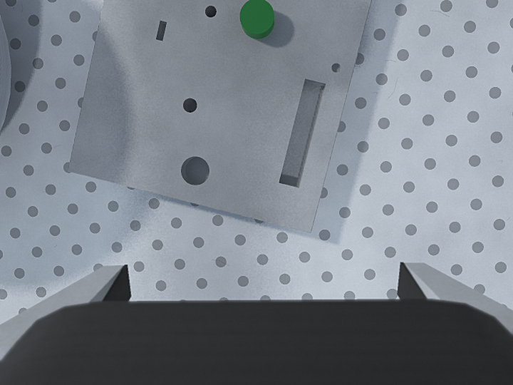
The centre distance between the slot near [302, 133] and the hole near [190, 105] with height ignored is 7.1 centimetres.
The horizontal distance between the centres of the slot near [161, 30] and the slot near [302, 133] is 10.7 centimetres.
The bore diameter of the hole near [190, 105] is 0.9 centimetres.
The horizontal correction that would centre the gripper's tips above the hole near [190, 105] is 8.8 centimetres.
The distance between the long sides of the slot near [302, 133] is 1.3 centimetres.
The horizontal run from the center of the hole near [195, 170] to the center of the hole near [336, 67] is 10.6 centimetres.
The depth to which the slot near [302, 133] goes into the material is 1.0 centimetres.
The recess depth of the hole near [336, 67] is 0.3 centimetres.
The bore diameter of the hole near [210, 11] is 0.7 centimetres.
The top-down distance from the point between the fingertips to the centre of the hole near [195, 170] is 5.7 centimetres.
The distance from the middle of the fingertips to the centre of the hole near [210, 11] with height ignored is 13.4 centimetres.
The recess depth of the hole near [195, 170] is 1.3 centimetres.
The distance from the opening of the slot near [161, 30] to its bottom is 0.6 centimetres.
